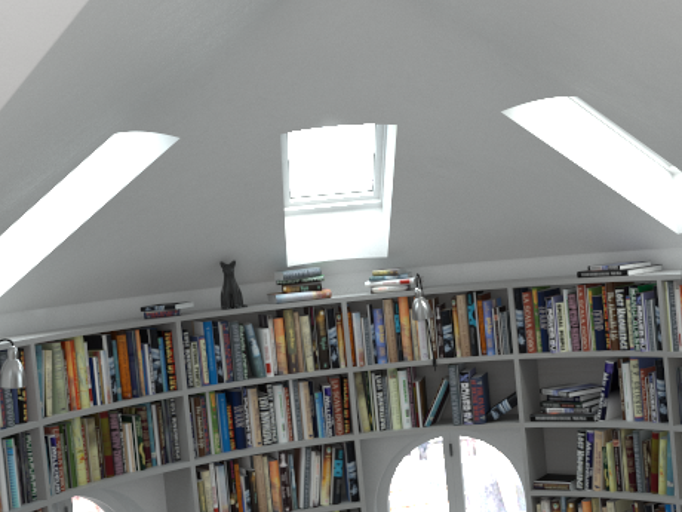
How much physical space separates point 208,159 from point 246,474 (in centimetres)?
187

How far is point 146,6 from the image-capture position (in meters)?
3.73

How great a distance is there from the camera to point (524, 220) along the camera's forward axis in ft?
23.2

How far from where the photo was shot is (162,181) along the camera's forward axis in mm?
6368

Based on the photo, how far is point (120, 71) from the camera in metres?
4.39

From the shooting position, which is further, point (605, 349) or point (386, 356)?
point (386, 356)

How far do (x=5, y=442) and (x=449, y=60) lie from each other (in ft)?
8.91

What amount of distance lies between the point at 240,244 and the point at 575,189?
184 cm

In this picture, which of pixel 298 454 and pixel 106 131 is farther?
pixel 298 454

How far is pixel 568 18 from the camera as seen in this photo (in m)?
4.62

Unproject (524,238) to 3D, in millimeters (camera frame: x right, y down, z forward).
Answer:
(1018, -99, 7252)

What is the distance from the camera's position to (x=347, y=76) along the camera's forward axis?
6132 mm

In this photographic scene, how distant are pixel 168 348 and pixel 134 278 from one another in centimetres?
41

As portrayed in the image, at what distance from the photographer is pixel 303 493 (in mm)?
7320

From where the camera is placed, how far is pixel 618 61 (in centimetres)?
482

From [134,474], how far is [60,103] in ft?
10.2

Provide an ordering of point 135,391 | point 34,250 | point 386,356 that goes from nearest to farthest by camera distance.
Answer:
point 34,250, point 135,391, point 386,356

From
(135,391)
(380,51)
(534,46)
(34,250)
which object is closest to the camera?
(534,46)

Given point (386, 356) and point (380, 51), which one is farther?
point (386, 356)

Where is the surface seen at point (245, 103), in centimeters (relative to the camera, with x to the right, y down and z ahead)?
(-44, -70, 610)

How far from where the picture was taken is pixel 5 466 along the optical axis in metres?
6.19

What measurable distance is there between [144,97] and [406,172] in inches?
75.4

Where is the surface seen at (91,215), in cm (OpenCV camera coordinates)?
(-117, -19, 628)
